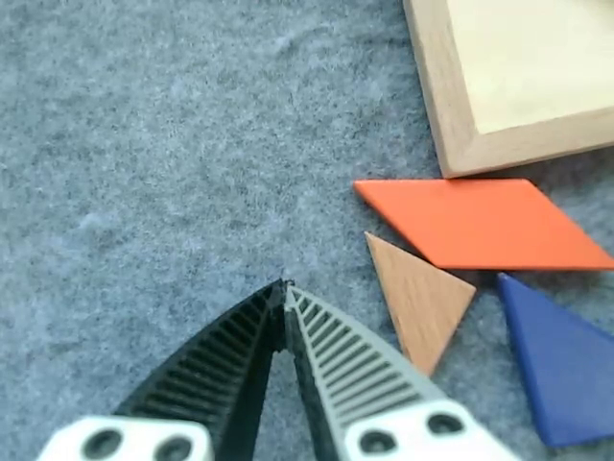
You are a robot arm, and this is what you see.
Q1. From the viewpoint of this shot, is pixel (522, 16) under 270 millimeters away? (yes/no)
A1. Yes.

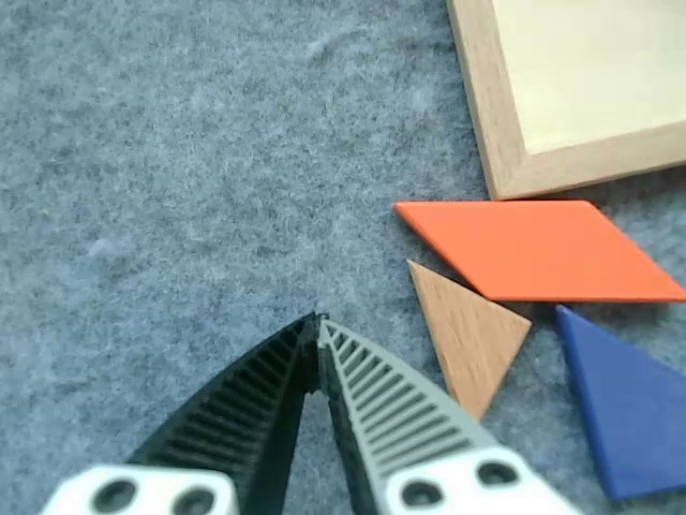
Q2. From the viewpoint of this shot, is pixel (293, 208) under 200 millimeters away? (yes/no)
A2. Yes.

